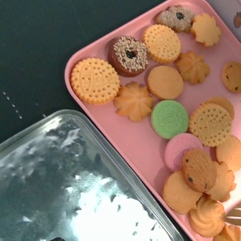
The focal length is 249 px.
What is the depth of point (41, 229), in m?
0.208
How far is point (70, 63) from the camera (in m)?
0.240
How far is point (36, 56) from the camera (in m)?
0.244
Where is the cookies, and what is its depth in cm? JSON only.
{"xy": [210, 124], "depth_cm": 27.0}
